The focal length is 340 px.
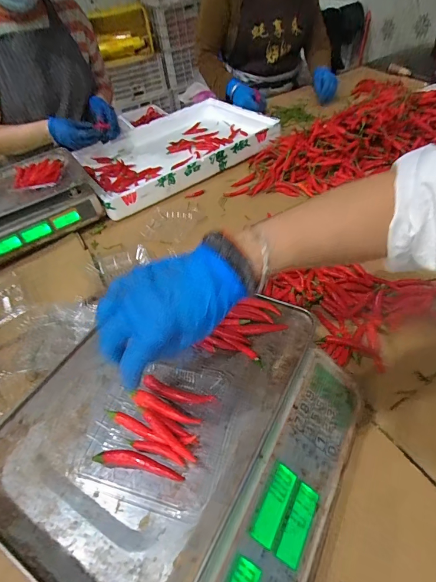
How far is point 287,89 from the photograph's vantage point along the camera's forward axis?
1185 millimetres

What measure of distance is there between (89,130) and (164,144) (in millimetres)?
201

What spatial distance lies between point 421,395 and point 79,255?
64.0cm

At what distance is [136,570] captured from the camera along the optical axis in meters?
0.251

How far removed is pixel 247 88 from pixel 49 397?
1060 mm

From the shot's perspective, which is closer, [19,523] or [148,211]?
[19,523]

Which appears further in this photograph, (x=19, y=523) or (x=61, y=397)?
(x=61, y=397)

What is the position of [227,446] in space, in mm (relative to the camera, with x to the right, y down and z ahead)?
(8, 143, 307)

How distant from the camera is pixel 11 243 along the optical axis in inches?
27.70

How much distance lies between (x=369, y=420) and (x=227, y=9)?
118.1cm

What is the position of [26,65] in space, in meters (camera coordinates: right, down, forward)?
(-0.476, -0.560, 0.835)

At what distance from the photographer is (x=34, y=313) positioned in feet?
1.914

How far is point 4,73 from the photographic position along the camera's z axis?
31.92 inches

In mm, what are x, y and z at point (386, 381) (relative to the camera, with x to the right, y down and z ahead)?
(226, 122, 452)

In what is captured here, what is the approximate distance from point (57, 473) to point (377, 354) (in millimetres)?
417

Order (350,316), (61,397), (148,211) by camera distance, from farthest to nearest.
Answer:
(148,211)
(350,316)
(61,397)

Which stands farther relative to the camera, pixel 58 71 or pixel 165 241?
pixel 58 71

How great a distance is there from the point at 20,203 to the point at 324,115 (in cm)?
89.6

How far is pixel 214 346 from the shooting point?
38.3 centimetres

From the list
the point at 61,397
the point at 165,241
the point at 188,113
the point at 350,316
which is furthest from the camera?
the point at 188,113

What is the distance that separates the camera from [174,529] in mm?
267

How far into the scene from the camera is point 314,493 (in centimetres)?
33.7

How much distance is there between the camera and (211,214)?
74.3cm
